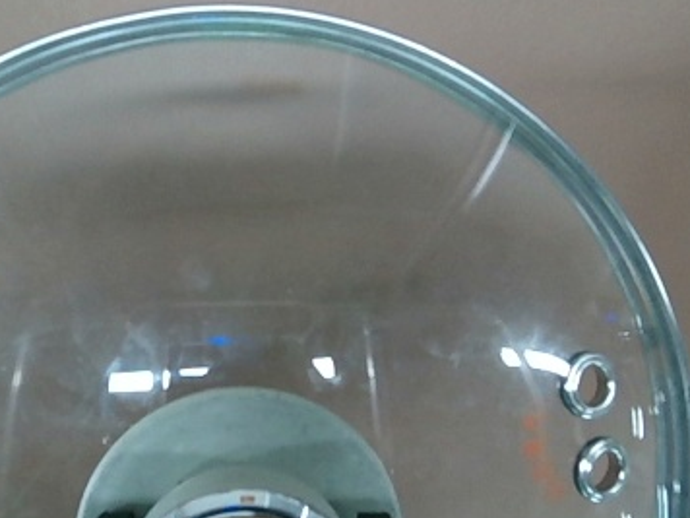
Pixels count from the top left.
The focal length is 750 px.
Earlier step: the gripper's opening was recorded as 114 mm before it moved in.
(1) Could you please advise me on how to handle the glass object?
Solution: Please hold it gently and avoid knocking its edge, as glass can chip or crack.
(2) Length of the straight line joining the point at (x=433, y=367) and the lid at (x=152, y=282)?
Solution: 12.0 cm
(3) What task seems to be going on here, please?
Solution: The gripper seems to be handling or approaching a clear glass lid, though the exact task isn't certain.
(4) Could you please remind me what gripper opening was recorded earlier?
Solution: The recorded gripper opening was 114 mm.
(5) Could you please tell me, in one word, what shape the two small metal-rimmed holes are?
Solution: Round
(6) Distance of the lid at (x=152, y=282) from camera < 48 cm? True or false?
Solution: True
